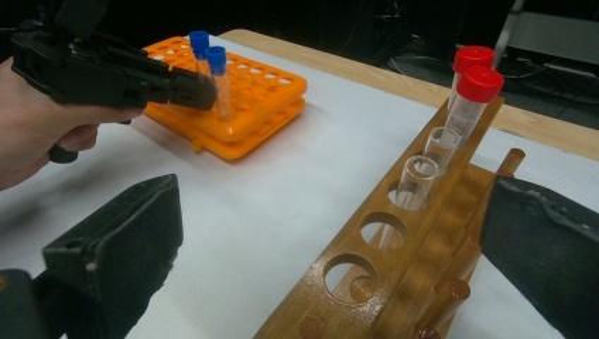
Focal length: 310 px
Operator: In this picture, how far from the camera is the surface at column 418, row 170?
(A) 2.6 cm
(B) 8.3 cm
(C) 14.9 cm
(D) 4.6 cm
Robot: (C) 14.9 cm
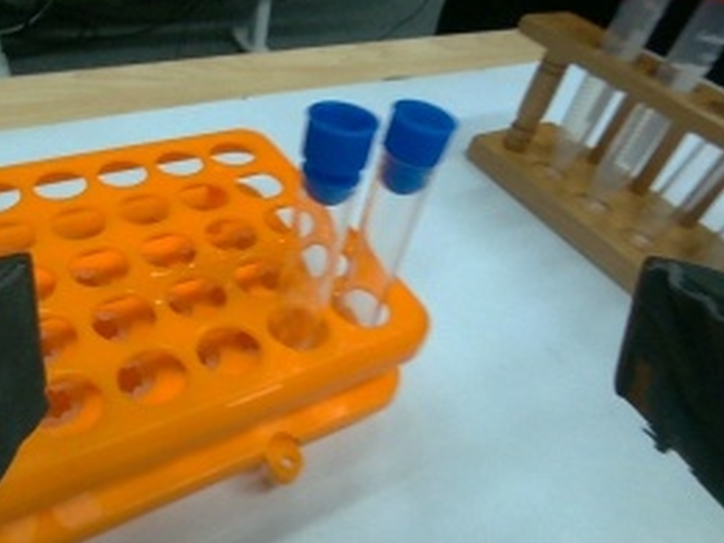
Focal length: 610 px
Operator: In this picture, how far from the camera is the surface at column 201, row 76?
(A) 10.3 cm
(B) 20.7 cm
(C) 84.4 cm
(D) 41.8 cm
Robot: (D) 41.8 cm
